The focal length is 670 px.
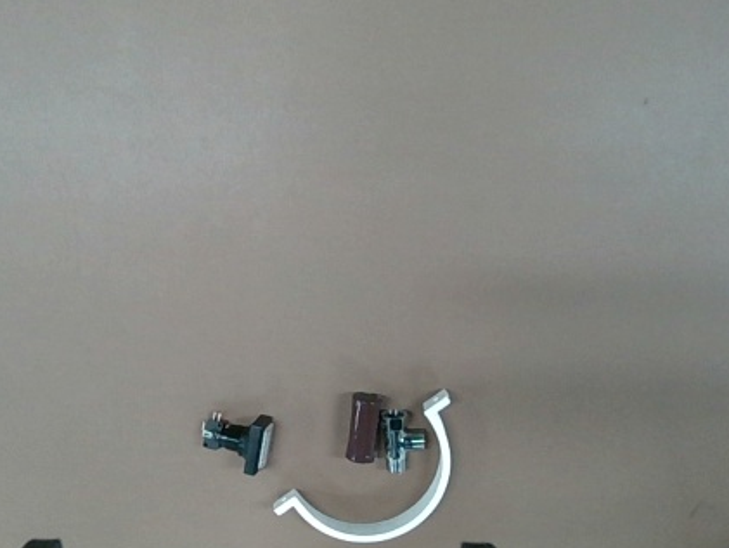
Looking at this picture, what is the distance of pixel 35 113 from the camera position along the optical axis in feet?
1.932

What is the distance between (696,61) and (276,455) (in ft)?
1.668

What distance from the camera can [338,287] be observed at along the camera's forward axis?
618 mm

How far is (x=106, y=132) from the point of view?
59.3 cm

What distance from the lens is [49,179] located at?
1.956ft

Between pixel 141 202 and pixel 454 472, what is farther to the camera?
pixel 454 472

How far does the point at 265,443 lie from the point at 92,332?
195 mm

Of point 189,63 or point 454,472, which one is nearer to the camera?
point 189,63

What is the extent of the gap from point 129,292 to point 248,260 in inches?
4.60

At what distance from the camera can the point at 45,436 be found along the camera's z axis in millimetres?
625

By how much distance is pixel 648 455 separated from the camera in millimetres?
648

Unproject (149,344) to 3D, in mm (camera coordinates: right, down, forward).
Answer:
(-204, 66, 618)

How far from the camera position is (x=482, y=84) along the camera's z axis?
23.68 inches

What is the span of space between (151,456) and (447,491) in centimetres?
29.1

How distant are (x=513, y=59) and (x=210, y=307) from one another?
13.52 inches

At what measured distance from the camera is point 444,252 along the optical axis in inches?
24.33

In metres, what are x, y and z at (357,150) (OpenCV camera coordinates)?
(-0.007, -0.108, 0.604)

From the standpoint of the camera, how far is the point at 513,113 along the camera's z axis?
60.5 cm

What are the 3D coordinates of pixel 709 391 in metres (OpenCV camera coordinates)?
(0.317, 0.109, 0.642)

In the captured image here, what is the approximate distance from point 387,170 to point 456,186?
63 millimetres

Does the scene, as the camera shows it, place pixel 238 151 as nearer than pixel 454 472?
Yes
